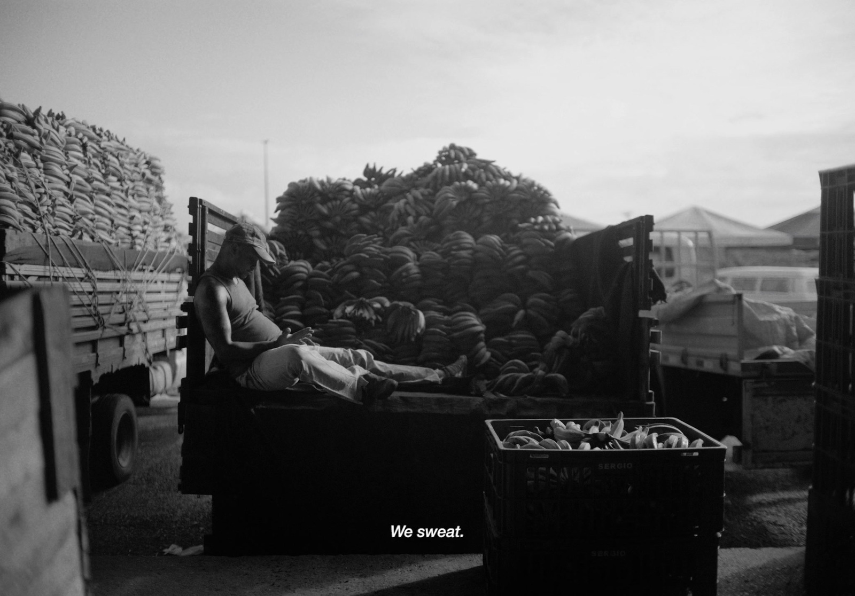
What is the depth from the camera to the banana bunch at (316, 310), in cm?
502.7
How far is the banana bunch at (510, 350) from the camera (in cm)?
476.2
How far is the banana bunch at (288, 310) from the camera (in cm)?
498.8
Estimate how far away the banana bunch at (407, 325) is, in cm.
481.2
